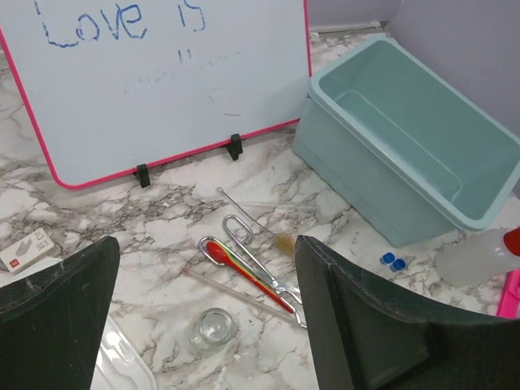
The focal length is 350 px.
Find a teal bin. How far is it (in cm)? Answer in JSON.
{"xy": [414, 154], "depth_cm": 61.6}
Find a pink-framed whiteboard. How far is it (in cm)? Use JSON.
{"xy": [162, 81], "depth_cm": 47.2}
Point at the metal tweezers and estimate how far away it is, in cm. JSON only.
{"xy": [240, 236], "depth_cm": 50.4}
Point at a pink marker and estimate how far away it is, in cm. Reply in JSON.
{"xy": [512, 288], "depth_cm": 55.0}
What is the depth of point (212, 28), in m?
0.479
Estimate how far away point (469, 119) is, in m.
0.532
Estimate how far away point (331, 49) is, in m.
0.759
